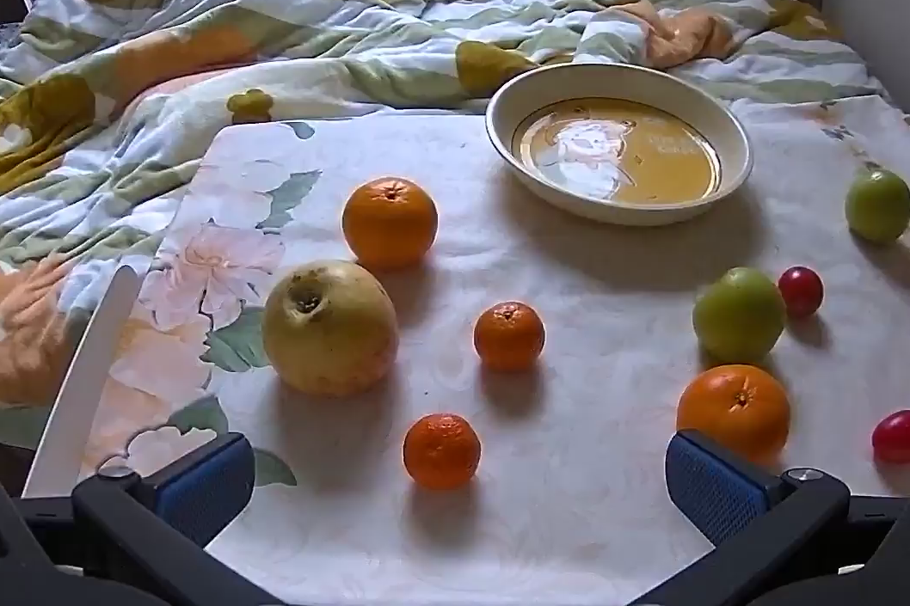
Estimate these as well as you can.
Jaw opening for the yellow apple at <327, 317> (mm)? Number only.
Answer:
67
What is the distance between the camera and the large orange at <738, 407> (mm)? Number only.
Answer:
273
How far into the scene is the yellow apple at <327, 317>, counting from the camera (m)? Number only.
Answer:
0.299
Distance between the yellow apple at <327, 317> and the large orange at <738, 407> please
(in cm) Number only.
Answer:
19.7
